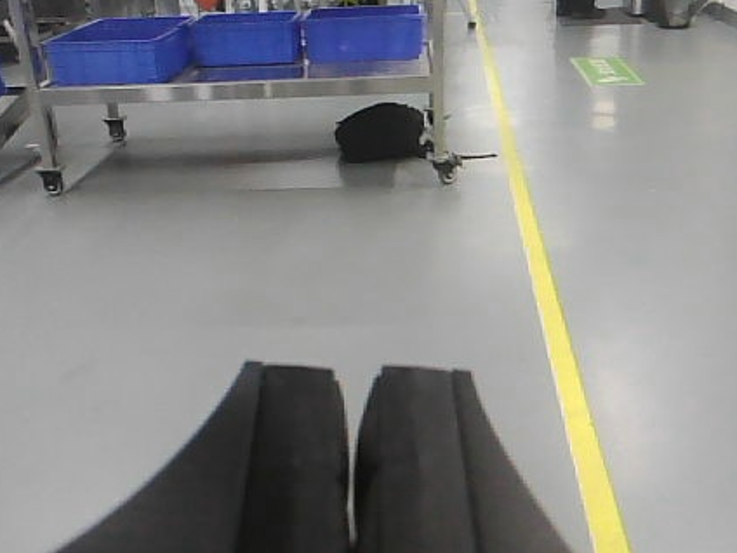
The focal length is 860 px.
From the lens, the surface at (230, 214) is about 2.71 m away.
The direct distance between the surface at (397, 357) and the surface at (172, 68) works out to 1.57 m.
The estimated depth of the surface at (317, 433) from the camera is 0.10 m.
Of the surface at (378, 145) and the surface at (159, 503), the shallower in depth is the surface at (159, 503).
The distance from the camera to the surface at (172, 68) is 2.96 m.
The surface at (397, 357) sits 1.92 m from the camera.
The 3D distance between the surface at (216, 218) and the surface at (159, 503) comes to 2.66 m.
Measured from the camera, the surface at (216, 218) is 2.70 m away.
